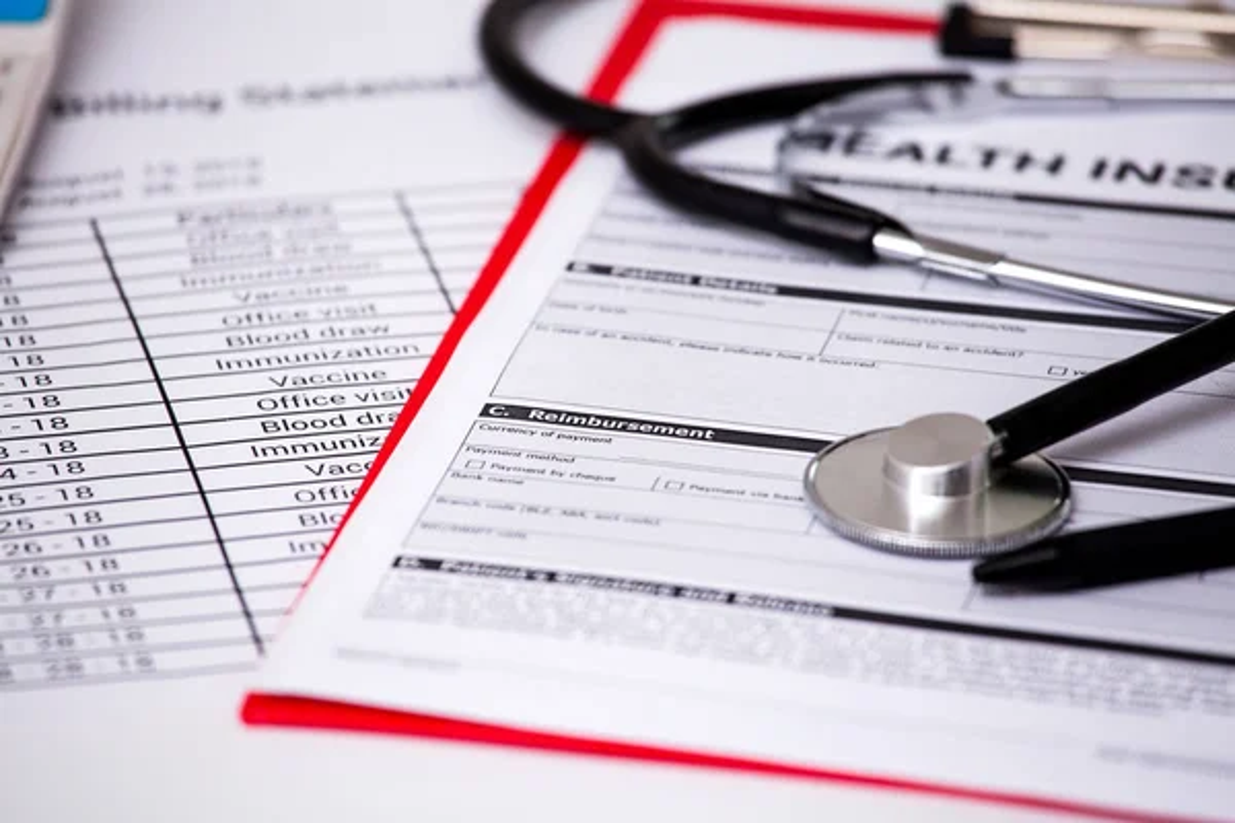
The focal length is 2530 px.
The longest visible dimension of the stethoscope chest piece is 4.5 cm.
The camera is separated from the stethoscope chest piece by 42.7 cm.
